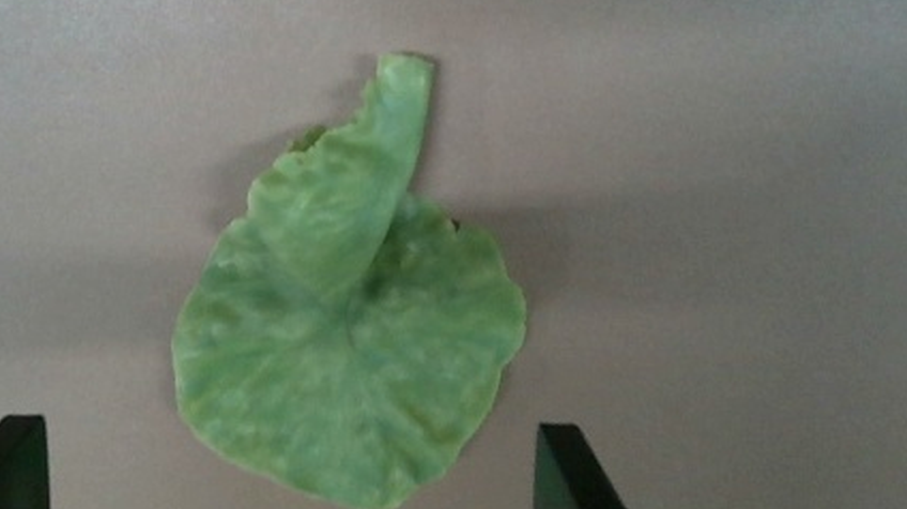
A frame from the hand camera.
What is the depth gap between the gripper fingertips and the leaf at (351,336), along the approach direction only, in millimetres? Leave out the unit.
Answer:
101
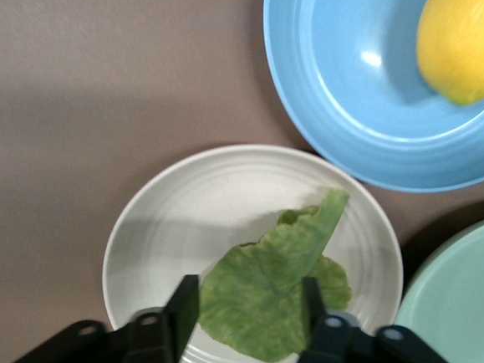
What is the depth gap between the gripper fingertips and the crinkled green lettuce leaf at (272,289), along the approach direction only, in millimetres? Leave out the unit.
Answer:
58
